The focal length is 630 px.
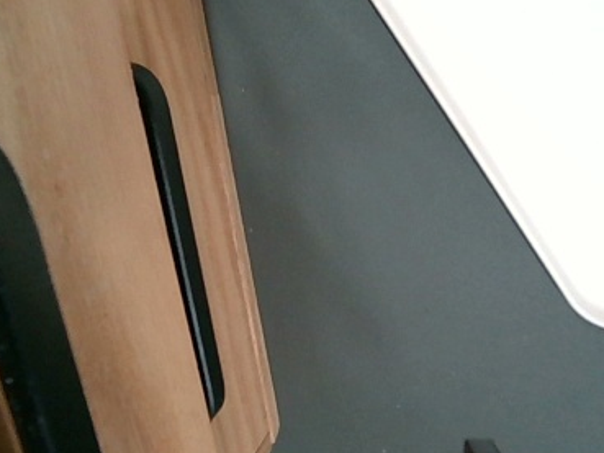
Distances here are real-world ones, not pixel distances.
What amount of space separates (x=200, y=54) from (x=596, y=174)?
0.23 meters

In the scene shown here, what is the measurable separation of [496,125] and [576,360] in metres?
0.15

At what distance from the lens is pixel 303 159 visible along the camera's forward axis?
1.246 ft

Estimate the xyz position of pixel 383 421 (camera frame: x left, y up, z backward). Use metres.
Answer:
(-0.055, -0.131, -0.420)

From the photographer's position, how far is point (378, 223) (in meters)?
0.38

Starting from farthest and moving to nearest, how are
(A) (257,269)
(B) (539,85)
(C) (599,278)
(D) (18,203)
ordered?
1. (A) (257,269)
2. (C) (599,278)
3. (B) (539,85)
4. (D) (18,203)

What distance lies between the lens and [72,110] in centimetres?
17.1

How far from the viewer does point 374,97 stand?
35.4cm

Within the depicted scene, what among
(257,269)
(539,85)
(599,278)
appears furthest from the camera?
(257,269)

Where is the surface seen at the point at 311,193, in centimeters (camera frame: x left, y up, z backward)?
(-0.6, 2.0, -38.5)

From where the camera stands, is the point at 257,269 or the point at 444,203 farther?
the point at 257,269

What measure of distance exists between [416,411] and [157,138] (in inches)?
10.17

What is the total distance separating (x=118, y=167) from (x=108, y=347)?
0.171 ft

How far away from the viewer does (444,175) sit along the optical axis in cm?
35.6

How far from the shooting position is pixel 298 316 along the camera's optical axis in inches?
16.36

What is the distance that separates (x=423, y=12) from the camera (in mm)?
330

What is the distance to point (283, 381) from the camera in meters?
0.44

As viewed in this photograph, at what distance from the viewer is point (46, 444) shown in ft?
0.35

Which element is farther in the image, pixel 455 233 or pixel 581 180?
pixel 455 233

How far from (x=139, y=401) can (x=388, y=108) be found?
0.23 meters

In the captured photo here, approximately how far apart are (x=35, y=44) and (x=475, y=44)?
23.5cm

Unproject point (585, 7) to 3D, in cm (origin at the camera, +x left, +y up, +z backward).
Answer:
(-13.9, 10.8, -30.7)

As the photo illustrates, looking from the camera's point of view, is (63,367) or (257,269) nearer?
(63,367)
